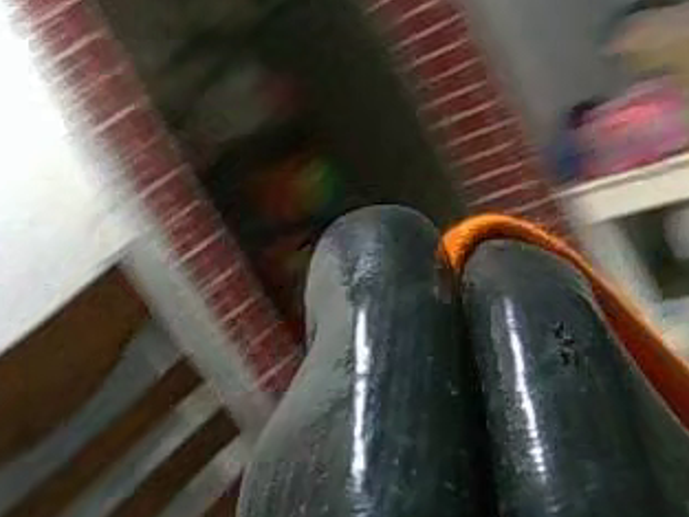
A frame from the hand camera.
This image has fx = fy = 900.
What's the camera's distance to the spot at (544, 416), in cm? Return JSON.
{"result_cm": 6.4}
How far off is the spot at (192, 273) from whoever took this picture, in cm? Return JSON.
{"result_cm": 117.9}
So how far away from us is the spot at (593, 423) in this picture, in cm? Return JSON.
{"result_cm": 6.2}
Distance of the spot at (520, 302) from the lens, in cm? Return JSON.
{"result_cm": 7.4}
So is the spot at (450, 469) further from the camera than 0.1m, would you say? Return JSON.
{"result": false}
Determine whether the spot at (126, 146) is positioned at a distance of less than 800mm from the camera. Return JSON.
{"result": false}
